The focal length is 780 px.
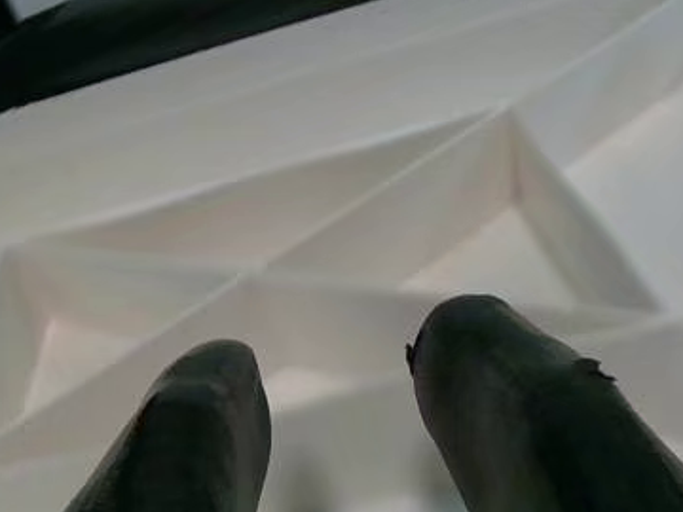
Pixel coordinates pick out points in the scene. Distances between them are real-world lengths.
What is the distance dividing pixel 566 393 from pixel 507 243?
17.0 centimetres

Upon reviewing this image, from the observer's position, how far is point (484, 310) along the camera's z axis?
95 millimetres

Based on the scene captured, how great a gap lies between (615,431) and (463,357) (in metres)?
0.024

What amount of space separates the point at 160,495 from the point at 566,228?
194 millimetres

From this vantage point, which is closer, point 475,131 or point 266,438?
point 266,438

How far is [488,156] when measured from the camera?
0.249 m

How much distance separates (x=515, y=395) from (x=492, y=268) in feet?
0.521

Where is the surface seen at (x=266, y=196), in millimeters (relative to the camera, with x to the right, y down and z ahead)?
(-26, -21, 266)

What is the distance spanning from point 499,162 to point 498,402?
0.180 metres

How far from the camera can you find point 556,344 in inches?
3.29

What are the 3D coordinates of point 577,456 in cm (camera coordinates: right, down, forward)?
(2.0, 1.7, 6.7)

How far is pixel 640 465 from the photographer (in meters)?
0.065

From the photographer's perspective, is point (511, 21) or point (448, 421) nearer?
point (448, 421)

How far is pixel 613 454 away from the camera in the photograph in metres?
0.066

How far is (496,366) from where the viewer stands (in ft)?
0.272

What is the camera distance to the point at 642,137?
10.66 inches

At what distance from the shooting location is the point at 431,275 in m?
0.235

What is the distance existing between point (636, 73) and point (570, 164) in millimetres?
52

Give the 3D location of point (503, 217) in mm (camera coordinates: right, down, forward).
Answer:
(51, -12, 247)

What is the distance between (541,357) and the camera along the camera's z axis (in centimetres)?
8.0
